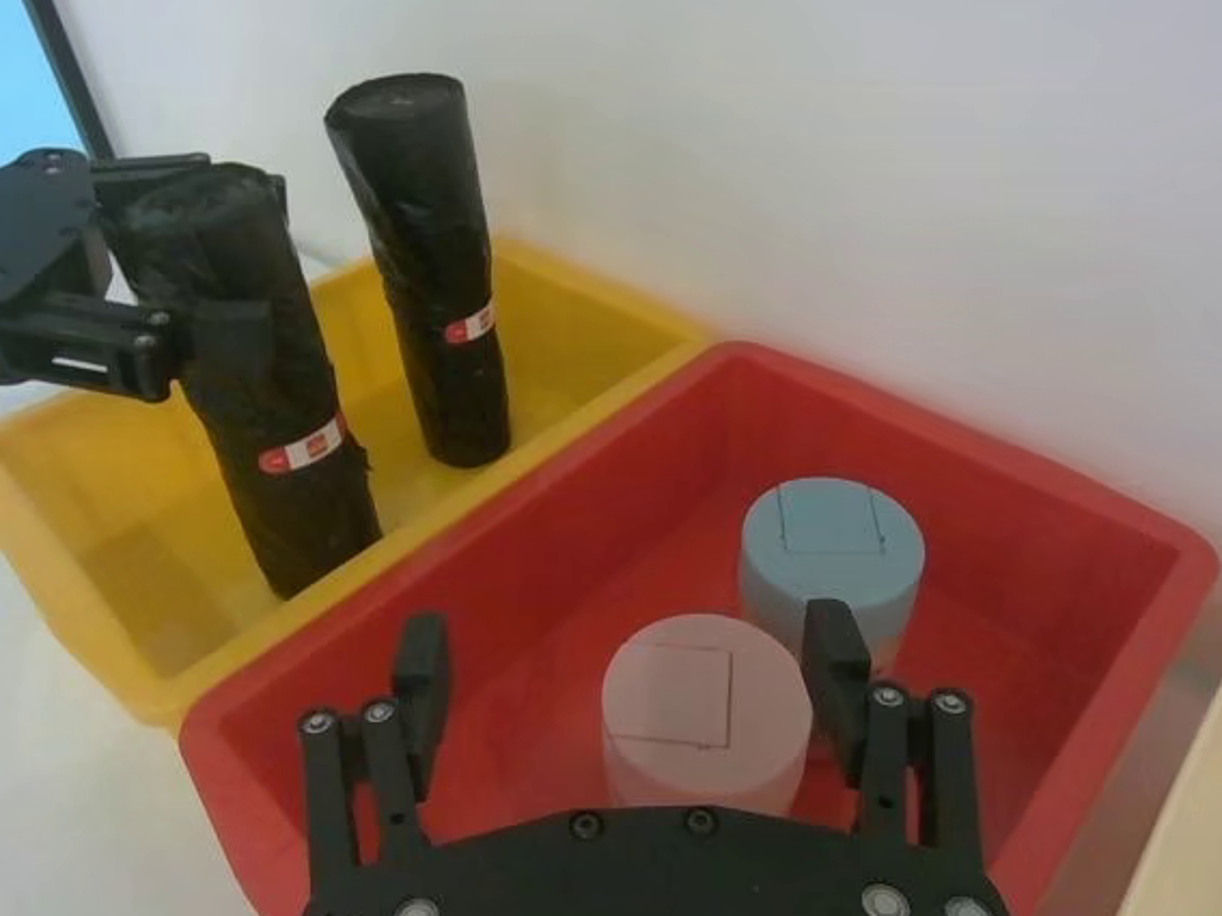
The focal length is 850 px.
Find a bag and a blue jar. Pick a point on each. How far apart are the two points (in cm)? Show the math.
Bag: pixel (268, 393), depth ≈ 26.4 cm
Blue jar: pixel (830, 554), depth ≈ 23.1 cm
Gap in the image plane ≈ 17.2 cm
Depth gap = 26.4 - 23.1 = 3.3 cm
Distance = √(gap in the image plane² + depth gap²) = √(17.2² + 3.3²) = 17.5 cm
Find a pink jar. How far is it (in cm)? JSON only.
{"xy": [699, 710], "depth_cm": 19.5}
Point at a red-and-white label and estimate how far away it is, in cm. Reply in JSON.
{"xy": [307, 447], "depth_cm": 28.4}
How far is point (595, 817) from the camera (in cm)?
11.1
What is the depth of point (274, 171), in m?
0.555
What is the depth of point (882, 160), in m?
0.279
